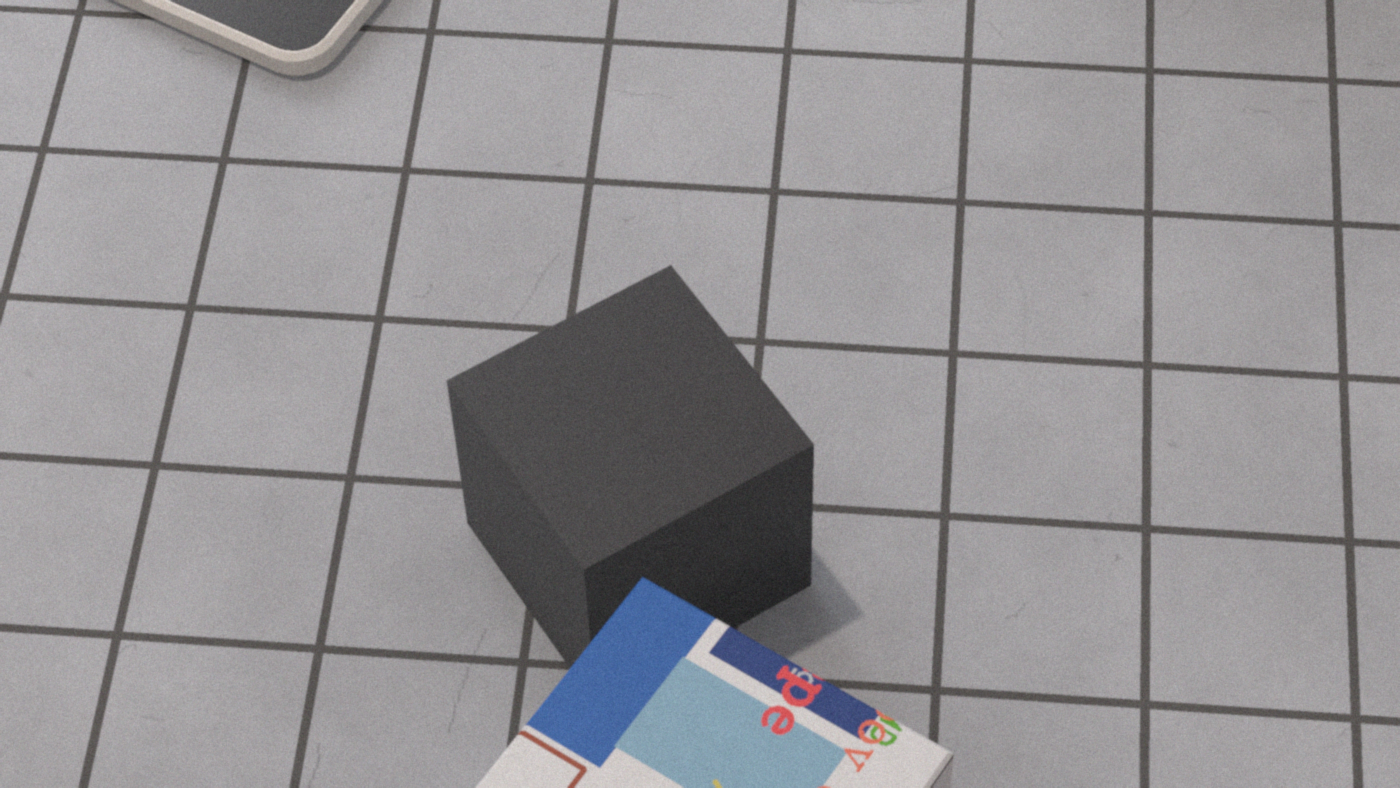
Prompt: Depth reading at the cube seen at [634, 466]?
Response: Around 24.3 inches.

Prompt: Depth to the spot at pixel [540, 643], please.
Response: Around 25.8 inches.

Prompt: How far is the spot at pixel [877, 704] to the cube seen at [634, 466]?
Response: Around 3.0 inches.

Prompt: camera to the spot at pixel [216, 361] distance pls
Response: Around 27.5 inches.

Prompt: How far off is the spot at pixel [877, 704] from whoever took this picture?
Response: Around 25.4 inches.

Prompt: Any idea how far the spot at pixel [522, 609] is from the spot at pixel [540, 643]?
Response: Around 0.4 inches.

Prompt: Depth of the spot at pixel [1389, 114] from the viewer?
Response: Around 28.9 inches.

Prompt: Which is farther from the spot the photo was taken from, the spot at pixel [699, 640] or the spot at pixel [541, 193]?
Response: The spot at pixel [541, 193].

